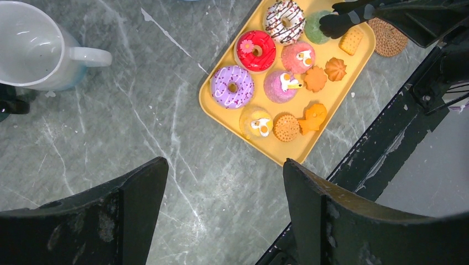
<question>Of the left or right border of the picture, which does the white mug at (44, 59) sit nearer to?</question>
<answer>left</answer>
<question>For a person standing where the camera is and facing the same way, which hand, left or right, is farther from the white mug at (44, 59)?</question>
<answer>right</answer>
